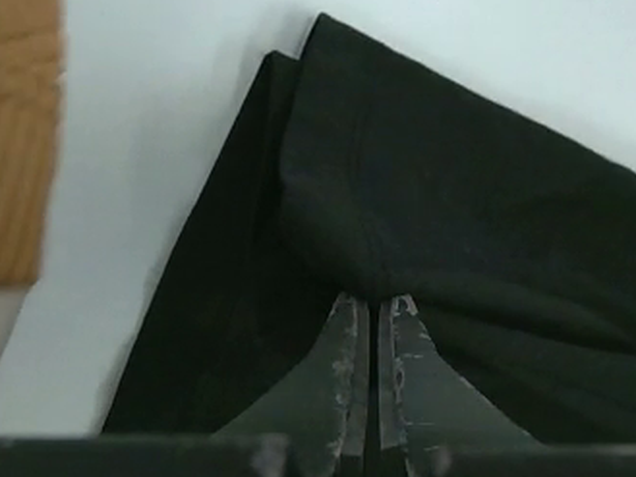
**Question:** How much distance separates the camera from the spot at (128, 99)?
**Answer:** roughly 21.3 centimetres

**Question:** What's the range from the camera to the spot at (513, 51)?
**Answer:** roughly 25.5 centimetres

**Question:** How far does the camera sit from the spot at (515, 406)?
**Answer:** roughly 22.5 centimetres

**Question:** How far does the camera sit from the spot at (493, 87)?
**Answer:** roughly 24.9 centimetres

**Question:** dist the spot at (128, 99) to the spot at (540, 234)?
**Answer:** roughly 13.1 centimetres

**Question:** How far does the spot at (403, 6) lie from the point of view of this shot?
**Answer:** roughly 24.5 centimetres

**Question:** Estimate the distance from the camera to the spot at (540, 234).
**Answer:** roughly 23.7 centimetres

**Question:** How far off is the spot at (619, 308) from whoever took this picture?
**Answer:** roughly 24.0 centimetres

